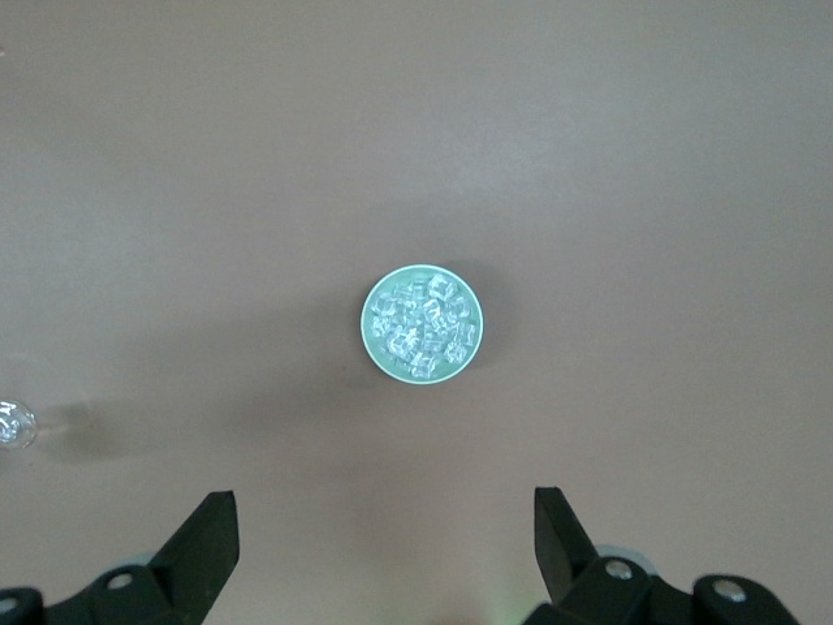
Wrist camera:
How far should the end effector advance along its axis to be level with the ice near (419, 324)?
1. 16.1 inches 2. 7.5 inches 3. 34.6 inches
1
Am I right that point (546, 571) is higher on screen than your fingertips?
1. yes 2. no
2
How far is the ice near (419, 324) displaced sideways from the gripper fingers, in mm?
Right 15 millimeters.
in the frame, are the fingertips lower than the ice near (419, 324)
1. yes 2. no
1
